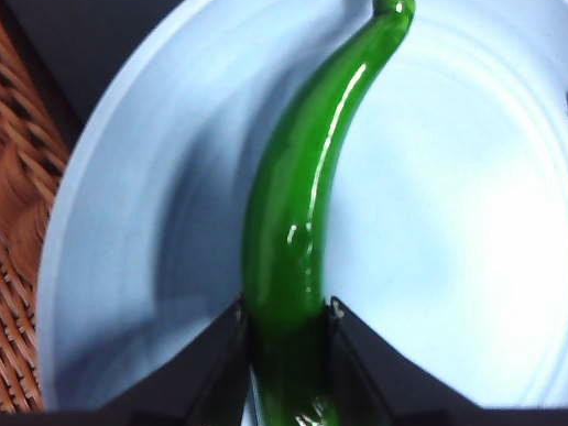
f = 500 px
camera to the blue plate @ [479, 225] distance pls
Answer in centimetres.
18.3 cm
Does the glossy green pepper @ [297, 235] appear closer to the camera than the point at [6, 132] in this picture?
yes
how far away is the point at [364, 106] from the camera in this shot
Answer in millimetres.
160 mm
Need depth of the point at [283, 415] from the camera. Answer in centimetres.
12.2 cm
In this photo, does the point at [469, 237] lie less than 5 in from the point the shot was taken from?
no
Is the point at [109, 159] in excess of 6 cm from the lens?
yes
